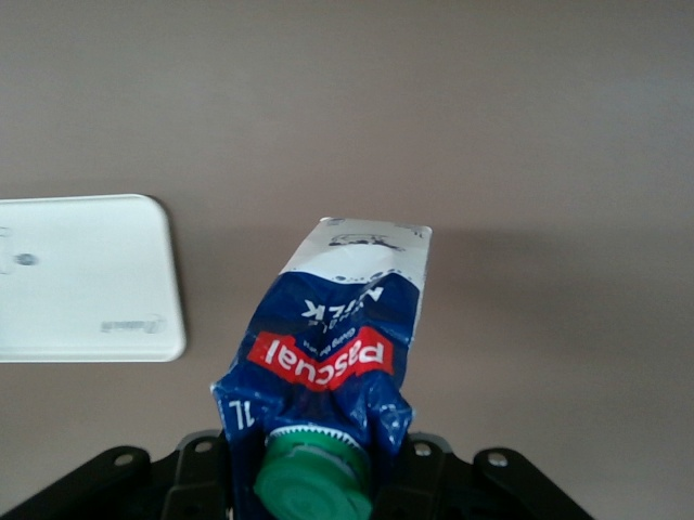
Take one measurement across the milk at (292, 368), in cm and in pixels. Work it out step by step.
Real size ≈ 5.2 cm
Edges: (233, 362), (403, 380)
Size in pixels = √((403 - 233)² + (380 - 362)²) = 171 px
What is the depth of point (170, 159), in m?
0.495
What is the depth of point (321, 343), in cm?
14.7
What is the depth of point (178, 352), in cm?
54.6
